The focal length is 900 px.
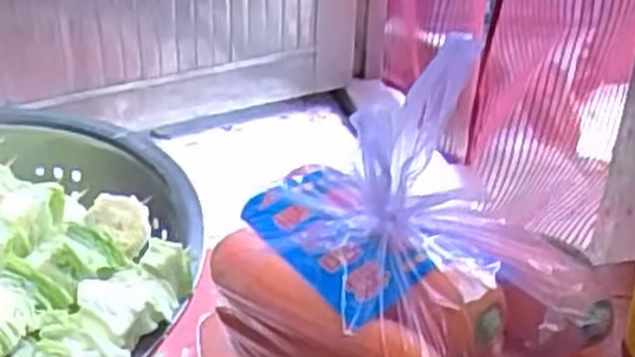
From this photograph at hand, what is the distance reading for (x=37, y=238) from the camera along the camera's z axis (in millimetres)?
490

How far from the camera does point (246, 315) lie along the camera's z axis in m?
0.481

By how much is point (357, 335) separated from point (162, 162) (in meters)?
0.245

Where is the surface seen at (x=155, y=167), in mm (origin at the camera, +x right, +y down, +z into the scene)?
(-112, -8, 613)

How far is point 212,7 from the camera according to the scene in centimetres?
151.2

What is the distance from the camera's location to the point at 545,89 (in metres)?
1.771

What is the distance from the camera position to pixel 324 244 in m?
0.453

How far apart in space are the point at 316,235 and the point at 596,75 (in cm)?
157.0

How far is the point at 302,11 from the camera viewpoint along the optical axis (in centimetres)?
154.3

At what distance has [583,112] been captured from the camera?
1968 mm

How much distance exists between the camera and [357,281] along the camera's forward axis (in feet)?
1.437

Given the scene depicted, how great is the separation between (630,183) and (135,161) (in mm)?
414

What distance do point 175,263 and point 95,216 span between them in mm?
53

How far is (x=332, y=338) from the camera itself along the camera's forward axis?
426 mm

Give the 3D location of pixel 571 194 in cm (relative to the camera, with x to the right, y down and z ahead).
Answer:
(25.7, 1.8, 96.2)

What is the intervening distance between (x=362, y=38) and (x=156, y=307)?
4.099 feet

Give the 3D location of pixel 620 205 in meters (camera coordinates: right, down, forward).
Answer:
(0.251, 0.024, 0.794)
